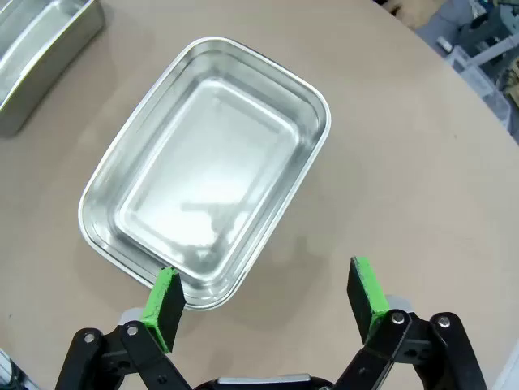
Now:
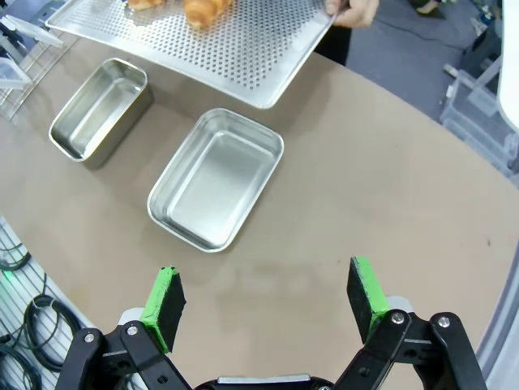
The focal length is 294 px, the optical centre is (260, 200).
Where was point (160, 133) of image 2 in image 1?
[110, 78]
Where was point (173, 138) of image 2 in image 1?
[131, 87]
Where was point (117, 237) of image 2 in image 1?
[41, 253]
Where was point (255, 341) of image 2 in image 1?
out of view
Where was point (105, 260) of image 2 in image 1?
[28, 287]
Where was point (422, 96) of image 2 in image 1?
hidden
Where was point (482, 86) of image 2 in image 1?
[477, 66]
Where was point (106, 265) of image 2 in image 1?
[30, 294]
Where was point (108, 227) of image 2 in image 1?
[27, 234]
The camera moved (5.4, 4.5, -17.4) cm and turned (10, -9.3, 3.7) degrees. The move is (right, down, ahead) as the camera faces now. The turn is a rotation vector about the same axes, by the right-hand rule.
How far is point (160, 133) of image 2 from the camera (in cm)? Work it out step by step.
In image 1: (110, 78)
Lens distortion: too large to triangulate
Depth ~ 45.2 cm
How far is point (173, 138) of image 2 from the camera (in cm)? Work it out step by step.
In image 1: (131, 87)
Lens distortion: too large to triangulate
Depth ~ 44.9 cm
